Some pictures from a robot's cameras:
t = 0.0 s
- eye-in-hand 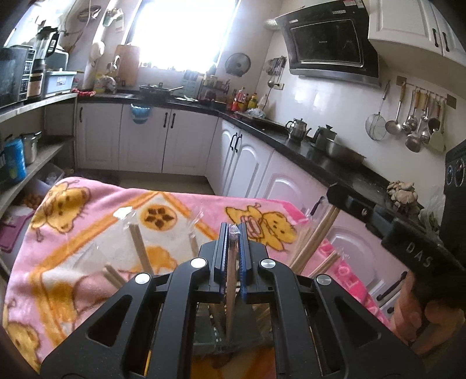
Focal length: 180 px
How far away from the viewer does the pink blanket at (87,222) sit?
approx. 0.294 m

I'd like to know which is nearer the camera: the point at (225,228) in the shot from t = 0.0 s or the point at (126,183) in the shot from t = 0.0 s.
the point at (225,228) in the shot from t = 0.0 s

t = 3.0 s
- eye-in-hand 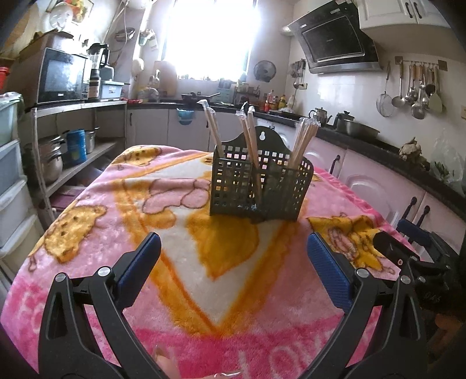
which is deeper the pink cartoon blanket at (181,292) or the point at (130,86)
the point at (130,86)

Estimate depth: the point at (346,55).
approx. 0.905 m

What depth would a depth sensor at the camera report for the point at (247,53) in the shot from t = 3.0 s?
approx. 1.892 m

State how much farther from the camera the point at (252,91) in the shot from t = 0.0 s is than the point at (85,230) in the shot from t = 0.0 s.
approx. 1.672 m

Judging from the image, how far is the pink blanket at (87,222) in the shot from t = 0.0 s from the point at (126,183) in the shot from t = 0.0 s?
approx. 1.197 m

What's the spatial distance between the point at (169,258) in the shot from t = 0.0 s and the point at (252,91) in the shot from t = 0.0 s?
approx. 2.104 m

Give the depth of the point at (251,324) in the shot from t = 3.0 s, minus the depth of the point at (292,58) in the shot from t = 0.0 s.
-1.088 m

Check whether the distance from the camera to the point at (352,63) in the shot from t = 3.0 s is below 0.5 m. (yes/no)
no

